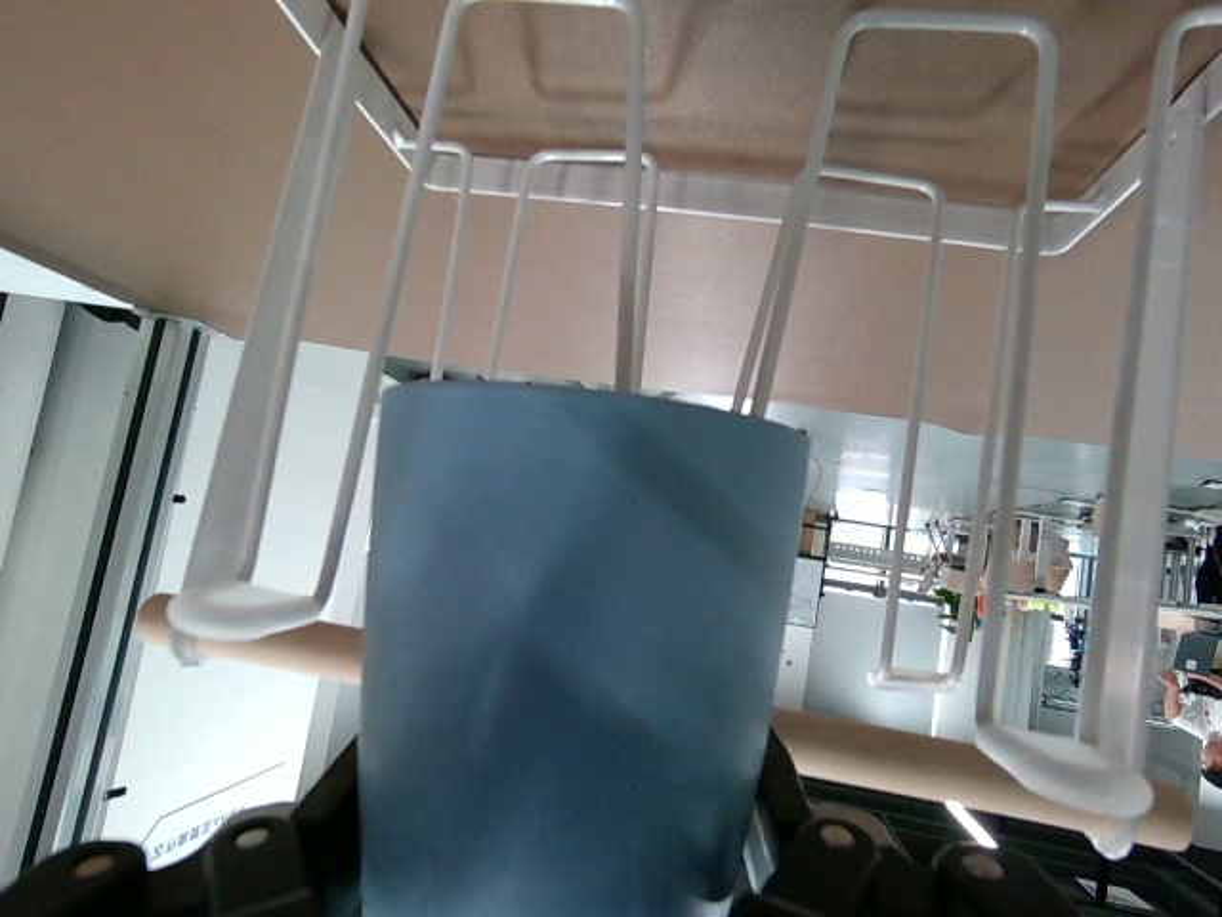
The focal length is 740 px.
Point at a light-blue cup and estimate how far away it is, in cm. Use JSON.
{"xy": [583, 553], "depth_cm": 8.9}
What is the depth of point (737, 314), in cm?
39.0
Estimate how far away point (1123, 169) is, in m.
0.202
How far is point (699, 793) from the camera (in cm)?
9.9
